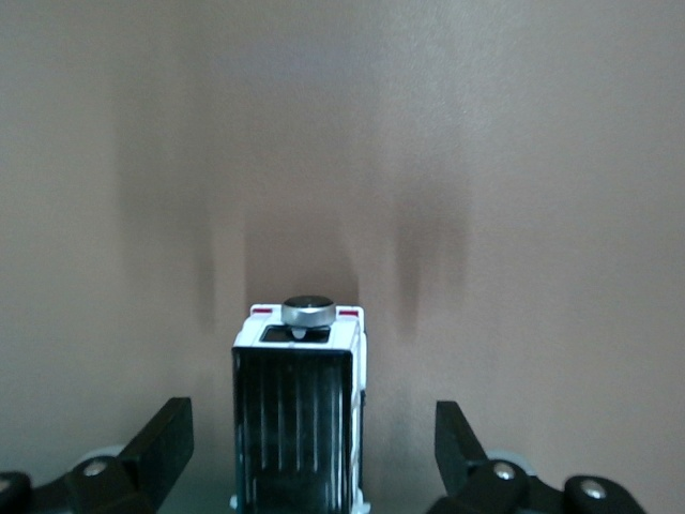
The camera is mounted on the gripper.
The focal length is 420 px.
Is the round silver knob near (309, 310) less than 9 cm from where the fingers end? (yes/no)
yes
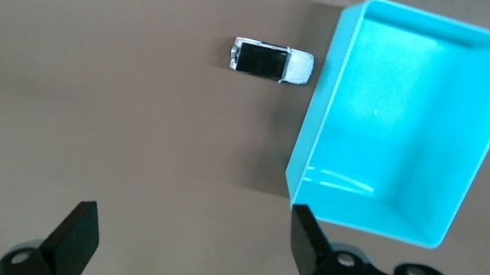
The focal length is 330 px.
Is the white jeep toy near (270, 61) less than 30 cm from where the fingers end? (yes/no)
no
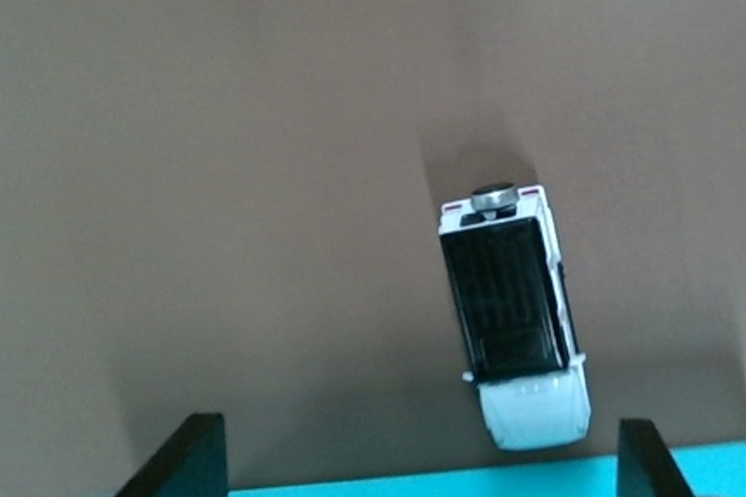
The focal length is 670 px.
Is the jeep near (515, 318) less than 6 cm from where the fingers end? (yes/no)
no
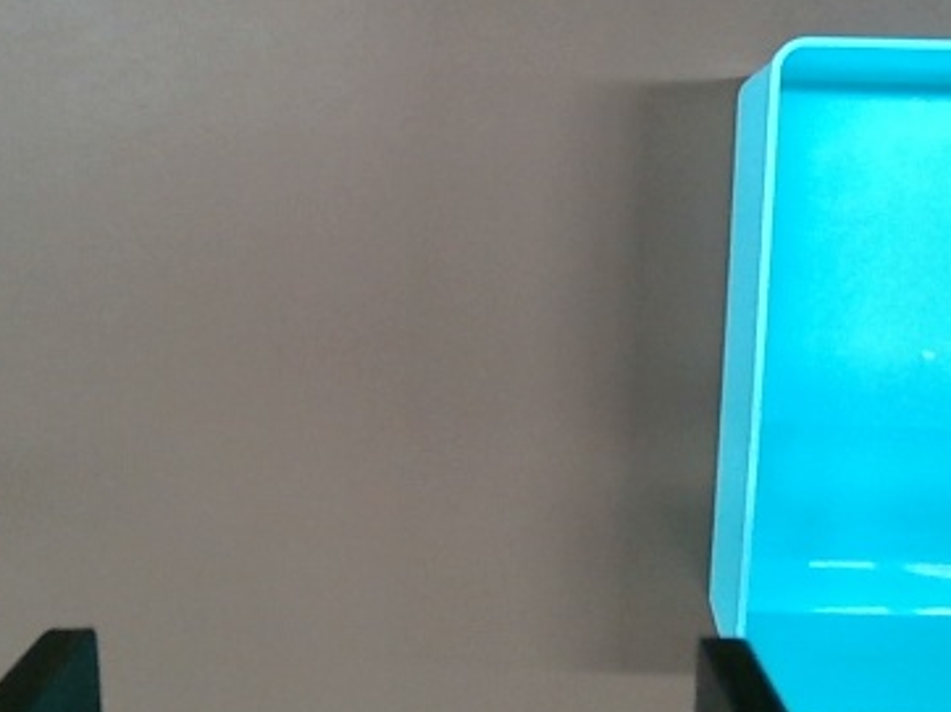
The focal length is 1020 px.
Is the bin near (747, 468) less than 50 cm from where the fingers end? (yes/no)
yes
